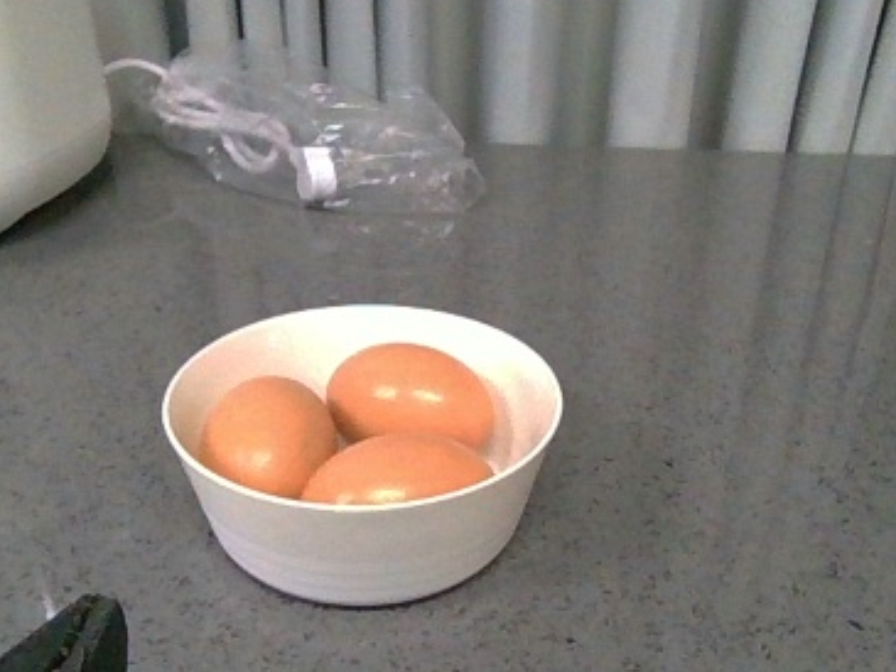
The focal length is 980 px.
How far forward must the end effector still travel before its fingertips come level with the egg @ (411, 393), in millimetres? Approx. 198 mm.
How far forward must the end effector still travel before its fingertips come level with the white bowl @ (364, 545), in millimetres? Approx. 126 mm.
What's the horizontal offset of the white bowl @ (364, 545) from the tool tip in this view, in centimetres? About 2.4 cm left.
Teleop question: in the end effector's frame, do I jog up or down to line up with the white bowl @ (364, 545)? It's down.
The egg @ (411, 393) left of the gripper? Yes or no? Yes
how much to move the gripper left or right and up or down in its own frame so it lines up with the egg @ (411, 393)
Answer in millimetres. You'd move 14 mm left and 83 mm down.
